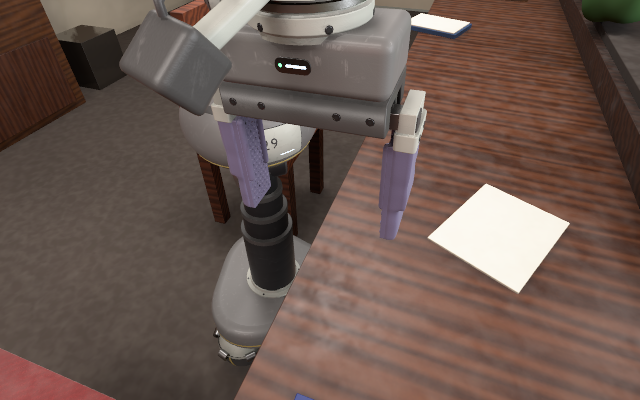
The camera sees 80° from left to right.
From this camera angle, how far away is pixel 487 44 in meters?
1.687

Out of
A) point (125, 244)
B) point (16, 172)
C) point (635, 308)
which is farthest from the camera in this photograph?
point (16, 172)

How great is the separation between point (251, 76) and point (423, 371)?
570mm

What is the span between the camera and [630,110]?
41.35 inches

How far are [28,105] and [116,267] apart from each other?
1.602 m

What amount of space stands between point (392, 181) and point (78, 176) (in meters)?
2.524

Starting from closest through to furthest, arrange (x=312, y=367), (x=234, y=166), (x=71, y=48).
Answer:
(x=234, y=166) → (x=312, y=367) → (x=71, y=48)

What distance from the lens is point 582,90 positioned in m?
1.342

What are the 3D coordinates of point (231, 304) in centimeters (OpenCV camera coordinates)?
(-30.1, 35.5, 129.5)

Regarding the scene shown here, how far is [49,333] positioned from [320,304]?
4.519 ft

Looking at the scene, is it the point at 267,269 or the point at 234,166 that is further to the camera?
the point at 267,269

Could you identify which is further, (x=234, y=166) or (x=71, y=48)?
(x=71, y=48)

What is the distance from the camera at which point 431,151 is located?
1070mm

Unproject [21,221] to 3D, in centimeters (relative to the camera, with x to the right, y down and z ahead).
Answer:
(-155.3, 11.2, 198.2)

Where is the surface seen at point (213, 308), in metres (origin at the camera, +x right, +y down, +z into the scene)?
(-0.361, 0.368, 1.290)

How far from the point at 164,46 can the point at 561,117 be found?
1.370 m

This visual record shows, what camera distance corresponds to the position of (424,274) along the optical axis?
0.752 metres

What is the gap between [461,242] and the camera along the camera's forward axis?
0.806m

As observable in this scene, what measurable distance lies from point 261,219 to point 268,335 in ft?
1.599

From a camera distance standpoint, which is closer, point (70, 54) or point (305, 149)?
point (305, 149)

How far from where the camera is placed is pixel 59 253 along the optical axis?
1815 mm

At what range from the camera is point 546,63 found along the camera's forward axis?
4.997ft

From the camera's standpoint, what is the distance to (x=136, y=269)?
5.702 feet
